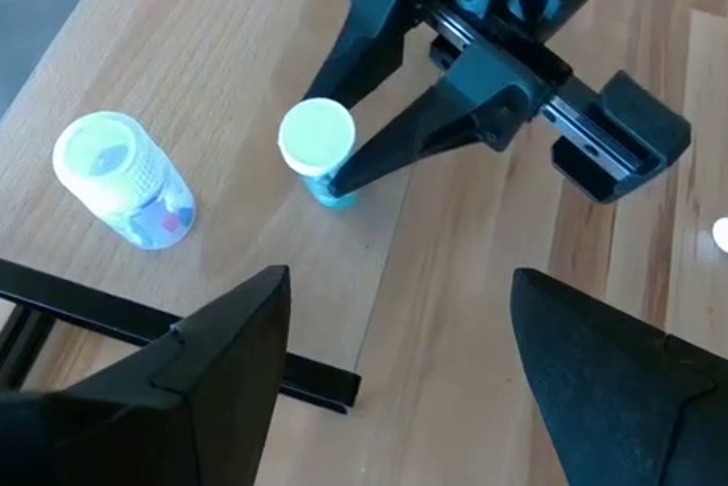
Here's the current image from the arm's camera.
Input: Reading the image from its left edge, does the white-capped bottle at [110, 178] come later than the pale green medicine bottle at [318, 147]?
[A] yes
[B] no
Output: B
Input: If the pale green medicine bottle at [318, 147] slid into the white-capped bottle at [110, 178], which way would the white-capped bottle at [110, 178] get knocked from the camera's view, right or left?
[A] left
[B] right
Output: A
